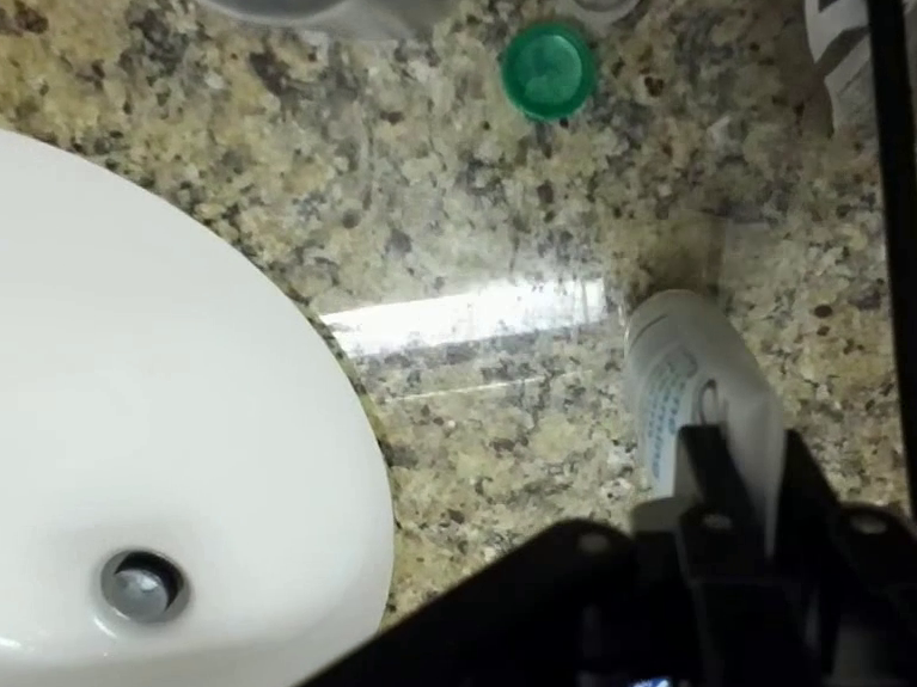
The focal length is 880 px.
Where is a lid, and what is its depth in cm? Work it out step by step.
Location: (546, 57)
Edge pixels: (514, 37), (581, 104)
Span in pixels = √((581 − 514)² + (104 − 37)²) = 95 px
Physical span ≈ 3.1 cm
Distance from the camera = focal length × physical span / span in pixels = 880 × 3.1 / 95 = 28.7 cm
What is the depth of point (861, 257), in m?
0.323
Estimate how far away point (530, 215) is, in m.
0.318
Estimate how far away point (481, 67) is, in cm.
30.1
